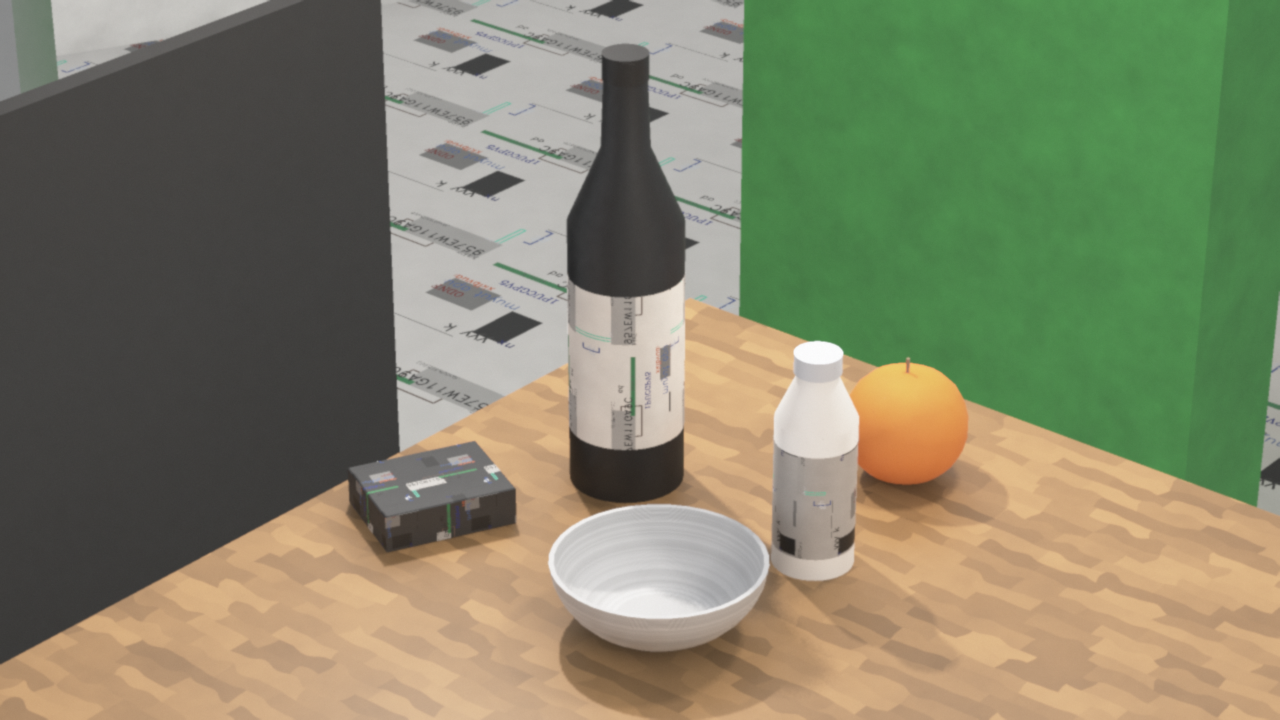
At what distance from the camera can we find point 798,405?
189.5 centimetres

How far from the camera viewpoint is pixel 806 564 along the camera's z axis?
1935 mm

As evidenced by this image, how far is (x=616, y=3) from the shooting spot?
521.6cm

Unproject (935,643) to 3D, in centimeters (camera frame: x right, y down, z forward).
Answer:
(17.9, 17.2, 187.5)

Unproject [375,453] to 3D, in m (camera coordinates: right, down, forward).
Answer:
(-0.221, 0.078, 2.581)

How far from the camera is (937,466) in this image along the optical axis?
2.017m

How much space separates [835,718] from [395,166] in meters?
2.894

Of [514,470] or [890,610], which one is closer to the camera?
[890,610]

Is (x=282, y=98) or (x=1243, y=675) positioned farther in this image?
(x=282, y=98)

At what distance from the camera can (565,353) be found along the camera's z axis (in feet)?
13.362

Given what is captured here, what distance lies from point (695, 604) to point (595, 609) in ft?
0.331

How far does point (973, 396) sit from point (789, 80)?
1.301ft

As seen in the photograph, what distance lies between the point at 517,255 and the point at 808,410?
246.9cm

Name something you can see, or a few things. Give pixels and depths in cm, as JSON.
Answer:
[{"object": "bottle", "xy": [626, 303], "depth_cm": 195.8}]

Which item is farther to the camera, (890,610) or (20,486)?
(20,486)

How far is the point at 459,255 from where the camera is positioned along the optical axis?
14.237ft

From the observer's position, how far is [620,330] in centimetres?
196.7

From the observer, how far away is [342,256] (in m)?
2.475
